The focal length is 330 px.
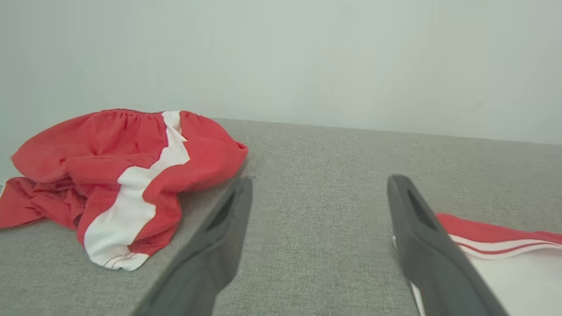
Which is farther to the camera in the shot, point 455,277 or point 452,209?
point 452,209

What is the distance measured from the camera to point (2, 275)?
25.4cm

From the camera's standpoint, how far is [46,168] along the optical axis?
11.93 inches

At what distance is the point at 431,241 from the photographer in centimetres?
7.9

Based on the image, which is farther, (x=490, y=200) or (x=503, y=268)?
(x=490, y=200)

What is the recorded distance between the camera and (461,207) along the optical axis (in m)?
0.286

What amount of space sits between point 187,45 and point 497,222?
1.856 ft

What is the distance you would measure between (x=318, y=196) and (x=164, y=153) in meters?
0.163

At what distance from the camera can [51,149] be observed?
0.340 metres

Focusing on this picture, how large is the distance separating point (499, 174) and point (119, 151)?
416 mm

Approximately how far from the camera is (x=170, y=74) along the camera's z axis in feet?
2.147

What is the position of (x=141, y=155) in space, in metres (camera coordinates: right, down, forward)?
(-0.139, -0.002, 0.348)

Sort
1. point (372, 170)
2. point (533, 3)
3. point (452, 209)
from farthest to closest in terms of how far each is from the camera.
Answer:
point (533, 3), point (372, 170), point (452, 209)

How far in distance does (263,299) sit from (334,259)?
6.0 cm

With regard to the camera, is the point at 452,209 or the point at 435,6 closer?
the point at 452,209

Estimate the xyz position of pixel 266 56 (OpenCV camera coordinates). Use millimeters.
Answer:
(-25, -181, 610)

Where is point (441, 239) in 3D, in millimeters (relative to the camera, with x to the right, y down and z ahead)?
(40, 21, 79)

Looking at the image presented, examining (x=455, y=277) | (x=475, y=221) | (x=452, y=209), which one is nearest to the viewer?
(x=455, y=277)

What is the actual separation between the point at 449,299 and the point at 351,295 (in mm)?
164

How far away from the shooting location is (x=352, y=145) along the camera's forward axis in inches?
15.79

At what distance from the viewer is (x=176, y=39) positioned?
62.5cm

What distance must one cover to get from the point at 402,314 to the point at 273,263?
0.096 meters

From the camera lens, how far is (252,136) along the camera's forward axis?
435mm
